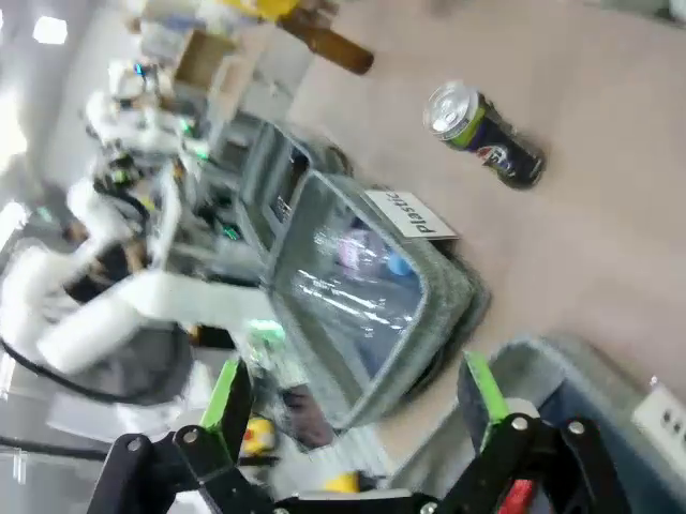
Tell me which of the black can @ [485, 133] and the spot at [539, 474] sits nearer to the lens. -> The spot at [539, 474]
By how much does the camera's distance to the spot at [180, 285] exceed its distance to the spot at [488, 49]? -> Around 0.383 m
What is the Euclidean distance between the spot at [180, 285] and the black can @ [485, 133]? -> Around 0.731 m
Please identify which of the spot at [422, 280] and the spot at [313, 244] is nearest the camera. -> The spot at [422, 280]
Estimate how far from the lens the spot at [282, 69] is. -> Around 2.215 m
